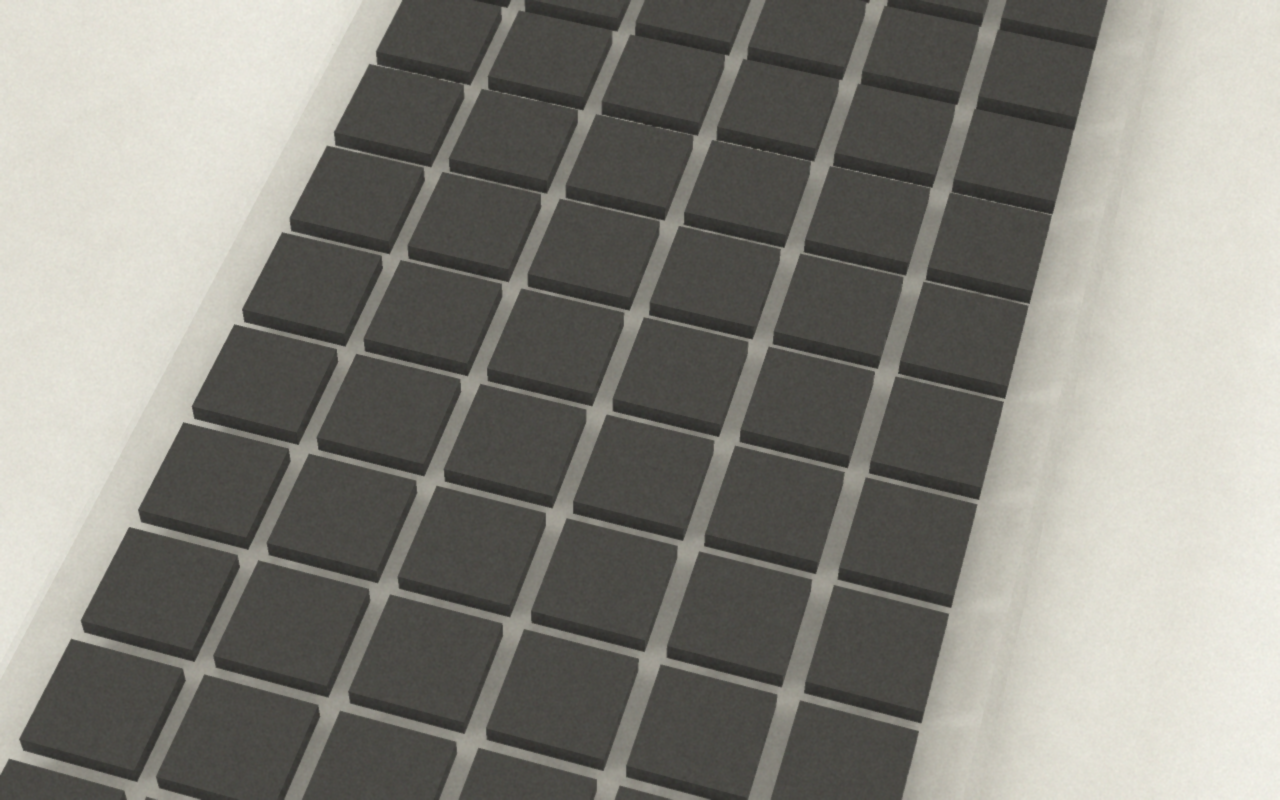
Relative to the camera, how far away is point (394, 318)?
1.191 ft

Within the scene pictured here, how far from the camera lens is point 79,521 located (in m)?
0.345

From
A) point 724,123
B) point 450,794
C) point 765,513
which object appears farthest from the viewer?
point 724,123

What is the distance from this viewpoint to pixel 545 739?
319 mm

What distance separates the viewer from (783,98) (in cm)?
39.2

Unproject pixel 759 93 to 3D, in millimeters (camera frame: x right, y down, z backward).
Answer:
(19, -49, -393)

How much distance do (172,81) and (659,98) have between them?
8.6cm

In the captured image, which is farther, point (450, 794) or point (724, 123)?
point (724, 123)

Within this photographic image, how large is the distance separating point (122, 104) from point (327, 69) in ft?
0.128

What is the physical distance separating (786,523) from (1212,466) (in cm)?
7.2

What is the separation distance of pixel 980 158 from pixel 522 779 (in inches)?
5.12

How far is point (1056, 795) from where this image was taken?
0.335 meters

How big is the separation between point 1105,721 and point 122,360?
157mm

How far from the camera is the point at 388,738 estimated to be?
31.9 cm

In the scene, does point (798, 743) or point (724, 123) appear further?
point (724, 123)

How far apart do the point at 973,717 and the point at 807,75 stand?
4.66 inches

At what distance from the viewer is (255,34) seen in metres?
0.424

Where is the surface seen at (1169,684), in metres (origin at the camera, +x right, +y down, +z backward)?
(0.074, 0.040, -0.346)

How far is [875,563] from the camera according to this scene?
33.7 cm

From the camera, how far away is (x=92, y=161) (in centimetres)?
40.5

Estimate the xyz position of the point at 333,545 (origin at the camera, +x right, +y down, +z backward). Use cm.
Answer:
(-4.2, 2.0, -33.8)

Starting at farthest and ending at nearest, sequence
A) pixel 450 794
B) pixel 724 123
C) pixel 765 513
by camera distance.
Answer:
1. pixel 724 123
2. pixel 765 513
3. pixel 450 794
